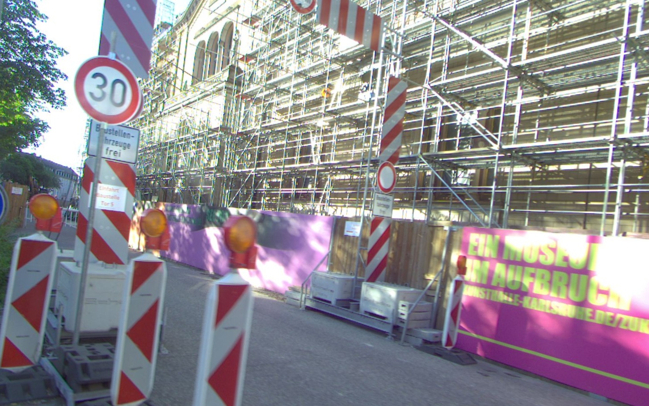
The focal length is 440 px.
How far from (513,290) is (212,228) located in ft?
30.2

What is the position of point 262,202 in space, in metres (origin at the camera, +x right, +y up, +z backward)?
(-3.11, -0.01, -21.79)

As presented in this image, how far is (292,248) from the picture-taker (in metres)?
10.8

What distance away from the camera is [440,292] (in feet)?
25.4

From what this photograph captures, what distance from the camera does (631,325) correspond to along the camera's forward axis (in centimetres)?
559

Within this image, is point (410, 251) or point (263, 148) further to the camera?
point (263, 148)

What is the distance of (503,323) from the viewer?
679 centimetres

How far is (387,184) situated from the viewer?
8676 mm

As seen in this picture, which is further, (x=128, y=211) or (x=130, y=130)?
(x=128, y=211)

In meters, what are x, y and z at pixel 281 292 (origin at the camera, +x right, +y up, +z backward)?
(-1.08, -2.15, -10.83)

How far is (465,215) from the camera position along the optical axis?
14.8 meters

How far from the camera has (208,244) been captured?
1364cm

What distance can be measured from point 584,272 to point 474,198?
6644mm

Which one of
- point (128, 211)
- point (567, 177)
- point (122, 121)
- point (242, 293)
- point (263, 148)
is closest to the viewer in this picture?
point (122, 121)

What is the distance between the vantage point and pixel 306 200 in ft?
71.8

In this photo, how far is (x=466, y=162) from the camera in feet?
45.1

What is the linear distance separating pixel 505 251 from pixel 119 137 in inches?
225

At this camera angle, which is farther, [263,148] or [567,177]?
[263,148]

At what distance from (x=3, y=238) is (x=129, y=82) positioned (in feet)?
20.3

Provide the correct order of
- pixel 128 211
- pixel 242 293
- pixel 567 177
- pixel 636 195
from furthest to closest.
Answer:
1. pixel 567 177
2. pixel 636 195
3. pixel 242 293
4. pixel 128 211

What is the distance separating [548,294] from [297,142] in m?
18.1

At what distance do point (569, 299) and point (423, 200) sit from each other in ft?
33.7

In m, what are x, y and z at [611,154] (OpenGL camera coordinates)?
(5.85, 0.95, -9.44)
